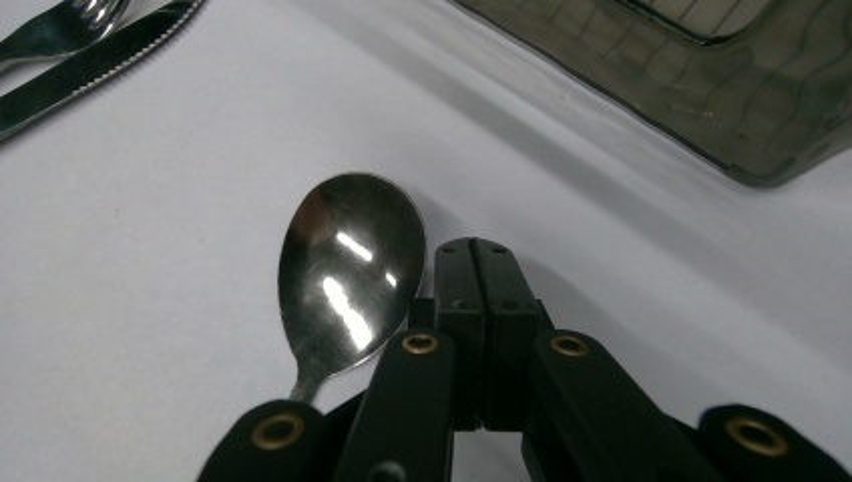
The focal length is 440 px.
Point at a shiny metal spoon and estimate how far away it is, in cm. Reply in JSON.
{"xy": [352, 254], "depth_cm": 10.4}
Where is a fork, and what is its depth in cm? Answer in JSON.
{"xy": [75, 25], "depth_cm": 14.4}
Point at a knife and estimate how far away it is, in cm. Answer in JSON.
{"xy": [117, 53], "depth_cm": 14.0}
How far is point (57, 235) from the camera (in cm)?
12.5
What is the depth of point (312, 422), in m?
0.055
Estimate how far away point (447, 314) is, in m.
0.072
